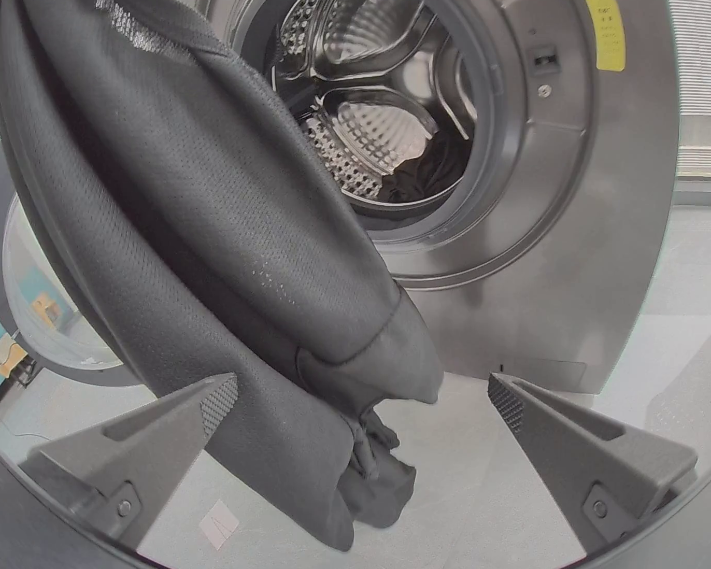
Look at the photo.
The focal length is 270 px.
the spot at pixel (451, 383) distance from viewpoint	47.8 cm
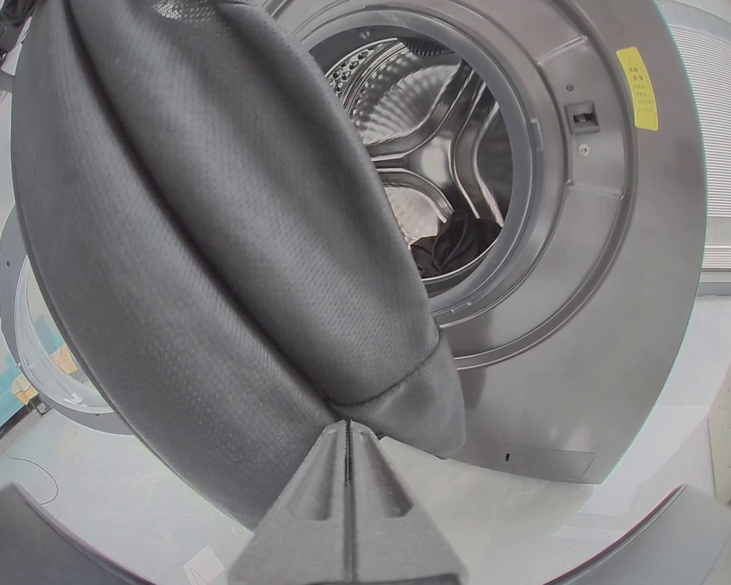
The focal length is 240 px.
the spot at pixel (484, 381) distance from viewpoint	25.6 cm
